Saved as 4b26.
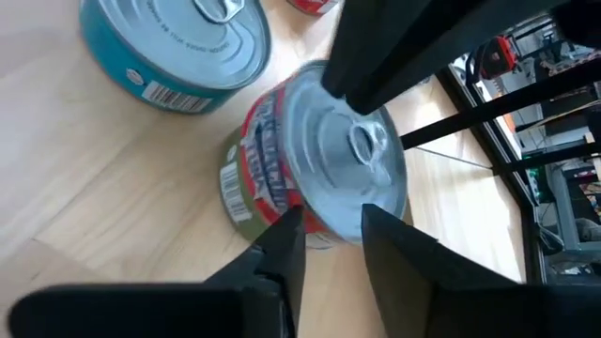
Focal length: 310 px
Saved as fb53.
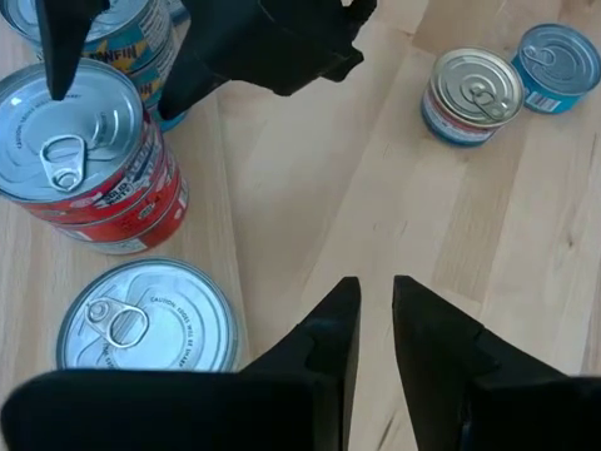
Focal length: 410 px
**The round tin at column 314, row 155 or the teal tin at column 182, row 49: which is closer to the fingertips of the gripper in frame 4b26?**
the round tin

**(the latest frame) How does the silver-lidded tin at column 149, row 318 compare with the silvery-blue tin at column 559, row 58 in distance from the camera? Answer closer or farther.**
closer

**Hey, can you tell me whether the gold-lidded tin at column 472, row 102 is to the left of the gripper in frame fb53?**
no

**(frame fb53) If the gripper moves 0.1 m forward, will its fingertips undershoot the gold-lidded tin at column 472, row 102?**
yes

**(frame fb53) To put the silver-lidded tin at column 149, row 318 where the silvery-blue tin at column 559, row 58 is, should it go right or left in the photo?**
right

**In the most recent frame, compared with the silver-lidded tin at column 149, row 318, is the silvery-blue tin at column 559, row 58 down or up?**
up

